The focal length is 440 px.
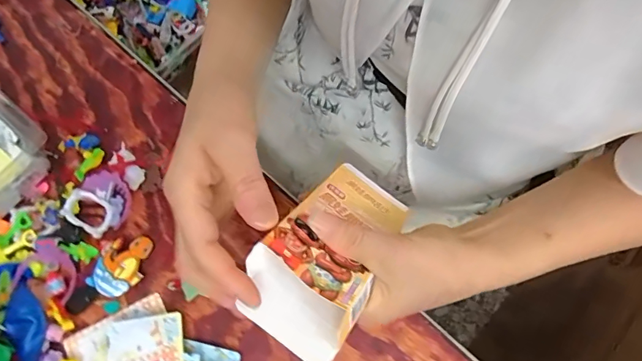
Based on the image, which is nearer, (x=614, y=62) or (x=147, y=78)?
(x=614, y=62)

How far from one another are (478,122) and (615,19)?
8.7 centimetres

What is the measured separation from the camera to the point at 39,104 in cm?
41.9

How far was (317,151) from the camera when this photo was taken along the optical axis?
0.476 metres

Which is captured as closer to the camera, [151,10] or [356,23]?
[356,23]

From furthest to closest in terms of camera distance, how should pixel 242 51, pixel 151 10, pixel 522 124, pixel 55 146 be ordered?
1. pixel 151 10
2. pixel 55 146
3. pixel 242 51
4. pixel 522 124

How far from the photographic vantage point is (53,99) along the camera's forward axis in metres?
0.420

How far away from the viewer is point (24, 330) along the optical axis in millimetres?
346

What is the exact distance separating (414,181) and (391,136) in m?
0.044

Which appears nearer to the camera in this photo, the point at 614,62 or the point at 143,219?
the point at 614,62

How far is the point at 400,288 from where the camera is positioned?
280 mm

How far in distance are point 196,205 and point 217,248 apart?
0.091 feet

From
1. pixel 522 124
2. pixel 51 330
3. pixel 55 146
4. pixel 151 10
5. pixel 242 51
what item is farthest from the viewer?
pixel 151 10

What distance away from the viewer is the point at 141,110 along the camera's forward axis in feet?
1.374

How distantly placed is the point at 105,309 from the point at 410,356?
0.259 metres

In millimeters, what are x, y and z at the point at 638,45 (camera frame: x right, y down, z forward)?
(143, -61, 206)

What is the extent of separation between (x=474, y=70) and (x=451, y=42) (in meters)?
0.020

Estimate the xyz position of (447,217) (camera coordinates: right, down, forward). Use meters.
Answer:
(0.122, 0.037, 0.432)

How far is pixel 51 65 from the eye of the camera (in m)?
0.433

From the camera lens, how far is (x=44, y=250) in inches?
14.54

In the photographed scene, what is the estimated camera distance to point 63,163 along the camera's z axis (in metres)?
0.399

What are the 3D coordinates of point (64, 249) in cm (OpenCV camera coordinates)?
(-22.2, 5.9, 37.1)

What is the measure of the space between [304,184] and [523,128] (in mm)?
245
